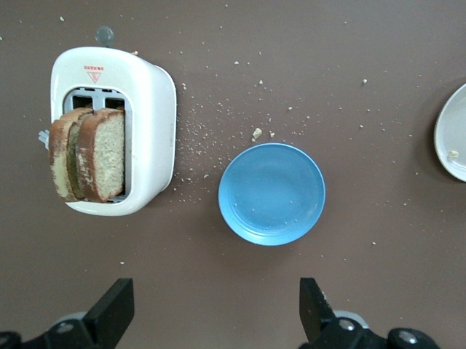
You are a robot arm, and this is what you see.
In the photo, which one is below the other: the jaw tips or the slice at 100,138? the jaw tips
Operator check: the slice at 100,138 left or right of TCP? left
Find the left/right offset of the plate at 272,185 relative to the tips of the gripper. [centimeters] right 8.0 cm
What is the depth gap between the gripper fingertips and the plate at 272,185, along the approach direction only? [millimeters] roughly 377 mm
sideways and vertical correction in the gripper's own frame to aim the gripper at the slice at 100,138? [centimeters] left 13.8 cm, up 9.2 cm
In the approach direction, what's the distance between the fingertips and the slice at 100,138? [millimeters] roughly 152 mm
